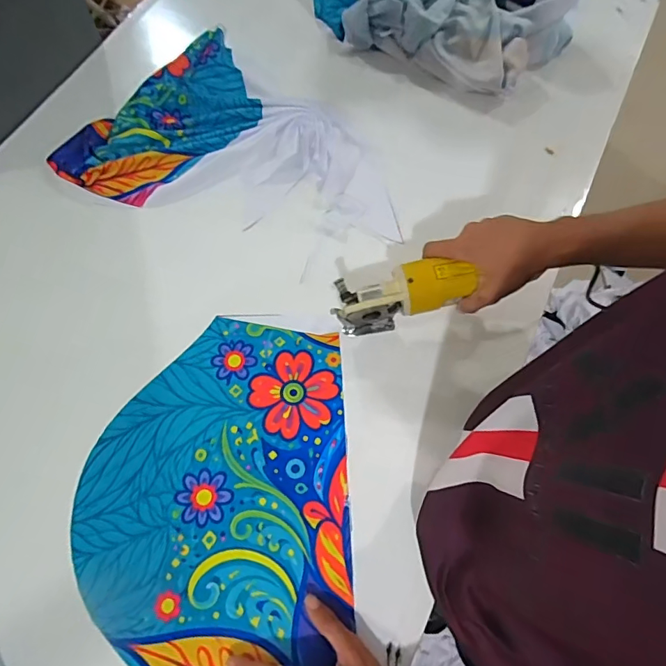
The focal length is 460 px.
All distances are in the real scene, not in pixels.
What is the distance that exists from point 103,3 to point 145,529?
1.061 metres

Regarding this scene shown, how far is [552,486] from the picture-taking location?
30.6cm

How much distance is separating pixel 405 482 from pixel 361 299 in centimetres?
21.5

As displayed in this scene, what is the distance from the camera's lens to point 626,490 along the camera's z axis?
0.242m

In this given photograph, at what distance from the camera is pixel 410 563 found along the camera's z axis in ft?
1.637

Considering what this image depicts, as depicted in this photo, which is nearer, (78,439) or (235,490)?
(235,490)

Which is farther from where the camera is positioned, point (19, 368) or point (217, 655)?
point (19, 368)

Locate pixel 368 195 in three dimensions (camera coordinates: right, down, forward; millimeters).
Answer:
(51, -195, 654)

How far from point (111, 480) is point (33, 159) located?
1.595 ft

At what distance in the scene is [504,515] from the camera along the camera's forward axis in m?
0.361

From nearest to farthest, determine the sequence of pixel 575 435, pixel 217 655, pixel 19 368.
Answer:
1. pixel 575 435
2. pixel 217 655
3. pixel 19 368

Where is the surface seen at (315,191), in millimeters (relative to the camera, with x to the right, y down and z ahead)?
(-26, -204, 662)

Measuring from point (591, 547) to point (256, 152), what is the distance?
2.034ft

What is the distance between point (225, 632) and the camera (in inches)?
18.22

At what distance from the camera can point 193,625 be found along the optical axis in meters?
0.463

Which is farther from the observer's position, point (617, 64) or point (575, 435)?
point (617, 64)

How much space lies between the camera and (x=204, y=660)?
0.454 meters

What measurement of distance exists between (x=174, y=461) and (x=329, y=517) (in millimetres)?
187

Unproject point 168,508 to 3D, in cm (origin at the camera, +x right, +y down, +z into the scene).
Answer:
(-18.0, 19.2, 50.6)

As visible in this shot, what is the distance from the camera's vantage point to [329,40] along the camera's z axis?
0.781 metres

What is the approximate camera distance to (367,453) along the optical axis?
539 millimetres

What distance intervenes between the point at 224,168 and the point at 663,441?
2.006 feet

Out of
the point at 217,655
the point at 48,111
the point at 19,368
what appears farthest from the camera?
the point at 48,111
